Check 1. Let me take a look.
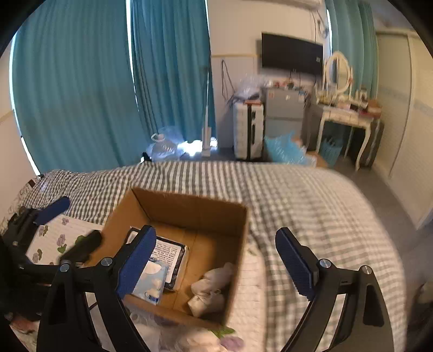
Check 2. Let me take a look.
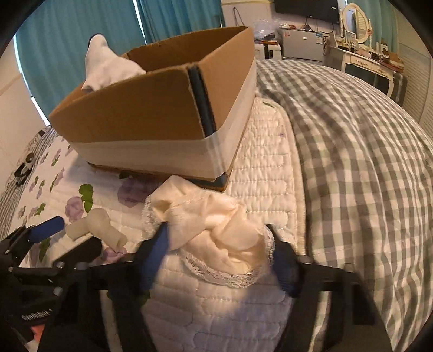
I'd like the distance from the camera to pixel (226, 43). It's about 7.8cm away.
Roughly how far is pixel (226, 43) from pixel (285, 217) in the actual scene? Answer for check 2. Somewhere around 13.1cm.
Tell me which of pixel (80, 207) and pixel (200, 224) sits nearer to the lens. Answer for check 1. I'd say pixel (200, 224).
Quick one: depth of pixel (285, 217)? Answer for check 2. Depth: 12.0cm.
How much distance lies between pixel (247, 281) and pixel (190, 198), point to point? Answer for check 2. About 6.9cm.
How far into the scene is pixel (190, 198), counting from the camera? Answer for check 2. 10.9cm.
